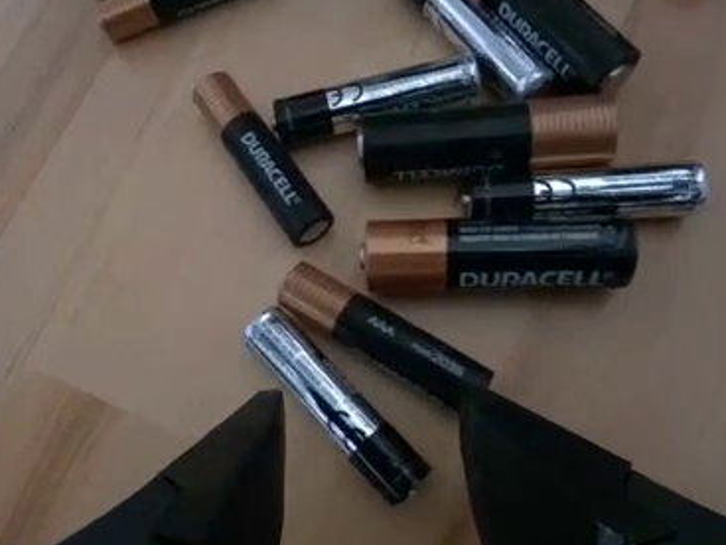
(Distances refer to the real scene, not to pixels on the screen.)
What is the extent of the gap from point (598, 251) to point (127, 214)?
9.7cm

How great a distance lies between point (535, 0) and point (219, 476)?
4.50 inches

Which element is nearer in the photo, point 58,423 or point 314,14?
point 58,423

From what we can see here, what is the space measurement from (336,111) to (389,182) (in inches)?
0.73

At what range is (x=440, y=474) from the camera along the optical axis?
11.8cm

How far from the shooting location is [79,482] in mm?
121

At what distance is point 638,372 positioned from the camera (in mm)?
122

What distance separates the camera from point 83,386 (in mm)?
127

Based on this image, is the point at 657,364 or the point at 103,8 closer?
the point at 657,364

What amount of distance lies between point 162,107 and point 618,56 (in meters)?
0.098

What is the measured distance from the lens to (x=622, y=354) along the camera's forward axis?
0.405 feet

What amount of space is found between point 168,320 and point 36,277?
0.033 metres

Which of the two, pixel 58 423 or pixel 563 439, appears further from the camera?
pixel 58 423

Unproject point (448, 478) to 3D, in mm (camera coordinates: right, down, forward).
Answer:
(16, 38, 118)

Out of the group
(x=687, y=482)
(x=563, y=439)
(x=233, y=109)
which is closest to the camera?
(x=563, y=439)

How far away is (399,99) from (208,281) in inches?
2.17

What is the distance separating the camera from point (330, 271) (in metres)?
0.132

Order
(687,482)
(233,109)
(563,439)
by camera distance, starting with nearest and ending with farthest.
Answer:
(563,439) < (687,482) < (233,109)

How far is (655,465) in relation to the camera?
0.383ft

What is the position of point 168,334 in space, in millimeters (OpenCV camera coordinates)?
(-41, 13, 130)

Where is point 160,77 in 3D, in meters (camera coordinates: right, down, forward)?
(-0.048, -0.046, 0.150)

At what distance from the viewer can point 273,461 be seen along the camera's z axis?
0.278ft

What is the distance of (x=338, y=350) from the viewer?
127mm
